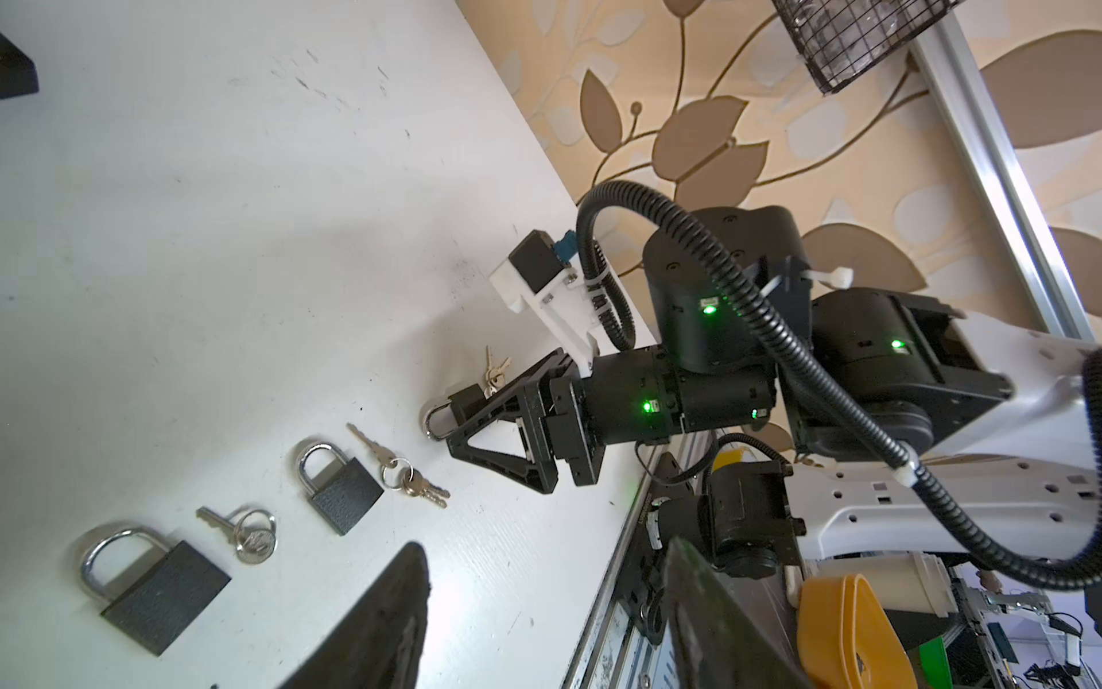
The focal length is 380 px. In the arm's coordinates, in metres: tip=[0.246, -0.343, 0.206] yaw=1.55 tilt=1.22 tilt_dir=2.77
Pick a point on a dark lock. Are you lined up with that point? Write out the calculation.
Dark lock: at (178, 587)
Spot straight below the gripper: (304, 606)
Offset right in the picture ≈ -0.056 m
Offset up in the picture ≈ 0.005 m
Picture right, in the arm's axes = (cos(yaw), sin(yaw)) = (cos(1.55), sin(1.55)) = (0.021, 1.000)
Picture up, in the arm's axes = (-sin(yaw), cos(yaw)) = (-1.000, 0.021)
Move = offset right × picture right + offset up × picture up = -0.056 × (0.021, 1.000) + 0.005 × (-1.000, 0.021) = (-0.006, -0.056) m
New position = tip + move = (0.246, -0.343) + (-0.006, -0.056) = (0.240, -0.399) m
Length of the move = √((-0.006)² + (-0.056)²) = 0.056 m
Lined up (within 0.02 m)? 0.056 ≥ 0.02, so no
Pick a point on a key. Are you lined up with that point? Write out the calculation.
Key: at (415, 484)
Spot straight below the gripper: (304, 606)
Offset right in the picture ≈ 0.047 m
Offset up in the picture ≈ 0.067 m
Picture right, in the arm's axes = (cos(yaw), sin(yaw)) = (cos(1.55), sin(1.55)) = (0.021, 1.000)
Picture up, in the arm's axes = (-sin(yaw), cos(yaw)) = (-1.000, 0.021)
Move = offset right × picture right + offset up × picture up = 0.047 × (0.021, 1.000) + 0.067 × (-1.000, 0.021) = (-0.066, 0.048) m
New position = tip + move = (0.246, -0.343) + (-0.066, 0.048) = (0.180, -0.295) m
Length of the move = √((-0.066)² + 0.048²) = 0.082 m
Lined up (within 0.02 m)? 0.082 ≥ 0.02, so no
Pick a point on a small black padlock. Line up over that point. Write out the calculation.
Small black padlock: at (350, 494)
Spot straight below the gripper: (304, 606)
Offset right in the picture ≈ 0.004 m
Offset up in the picture ≈ 0.052 m
Picture right, in the arm's axes = (cos(yaw), sin(yaw)) = (cos(1.55), sin(1.55)) = (0.021, 1.000)
Picture up, in the arm's axes = (-sin(yaw), cos(yaw)) = (-1.000, 0.021)
Move = offset right × picture right + offset up × picture up = 0.004 × (0.021, 1.000) + 0.052 × (-1.000, 0.021) = (-0.052, 0.005) m
New position = tip + move = (0.246, -0.343) + (-0.052, 0.005) = (0.194, -0.338) m
Length of the move = √((-0.052)² + 0.005²) = 0.052 m
Lined up before the move (within 0.02 m)? 0.052 ≥ 0.02, so no
